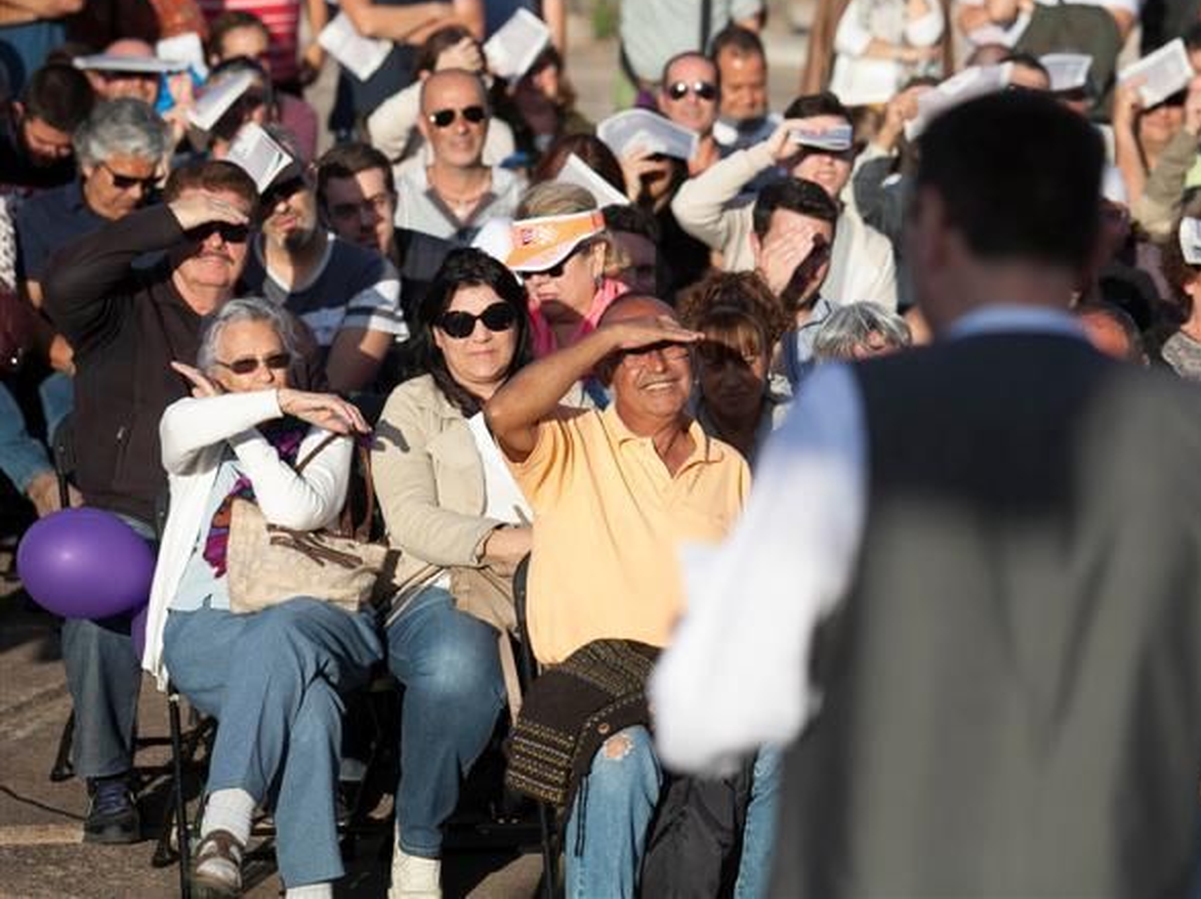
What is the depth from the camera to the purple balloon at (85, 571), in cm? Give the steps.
Opposite edges: (16, 563), (155, 563)
Actual size across the line of sight ~ 32.2 cm
Apparent size = 155 - 16 = 139 px
Focal length ~ 5520 px
Distance = focal length * actual size / apparent size = 5520 * 32.2 / 139 = 1278.7 cm
